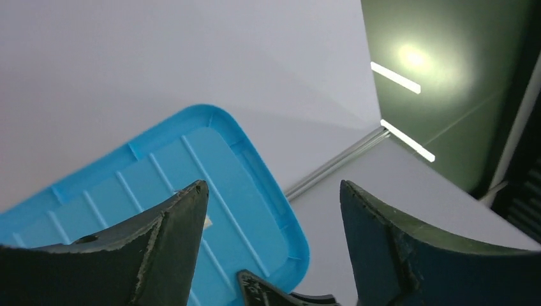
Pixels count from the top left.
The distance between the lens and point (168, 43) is fifty-two centimetres.
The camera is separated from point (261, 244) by thirty-two centimetres.
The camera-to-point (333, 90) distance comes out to seventy-five centimetres.
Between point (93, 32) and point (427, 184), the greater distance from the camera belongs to point (427, 184).
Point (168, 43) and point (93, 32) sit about twelve centimetres from each other.
